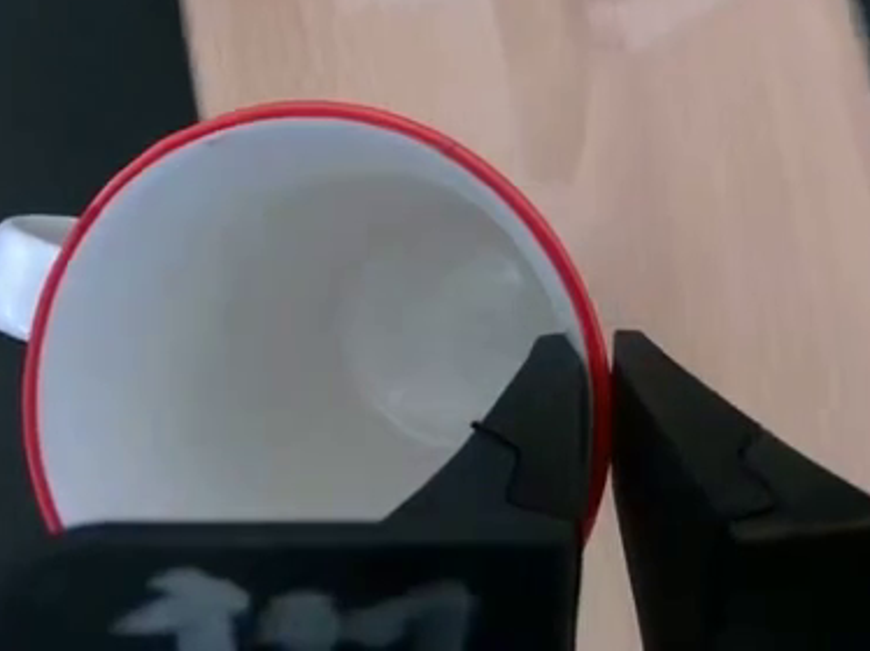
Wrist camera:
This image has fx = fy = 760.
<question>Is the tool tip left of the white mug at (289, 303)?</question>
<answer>No</answer>
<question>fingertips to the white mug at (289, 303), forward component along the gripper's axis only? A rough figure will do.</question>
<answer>1 in</answer>
